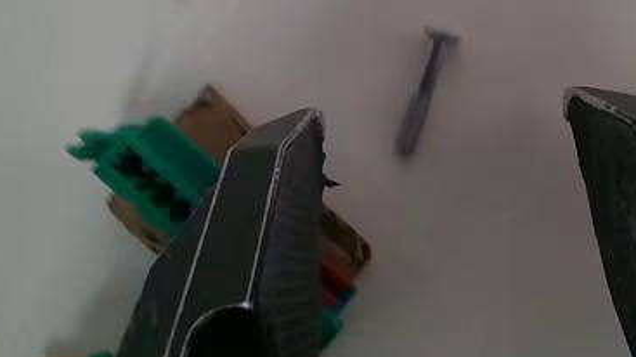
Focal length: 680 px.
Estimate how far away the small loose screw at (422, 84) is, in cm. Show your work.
True size ≈ 2.0 cm
Edges: (395, 151), (444, 31)
Size in the image = √((444 − 395)² + (151 − 31)²) = 130 px
Depth = focal length × true size / size in the image = 680 × 2.0 / 130 = 10.5 cm
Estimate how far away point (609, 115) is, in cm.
9.3
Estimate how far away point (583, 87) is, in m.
0.103
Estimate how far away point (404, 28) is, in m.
0.107
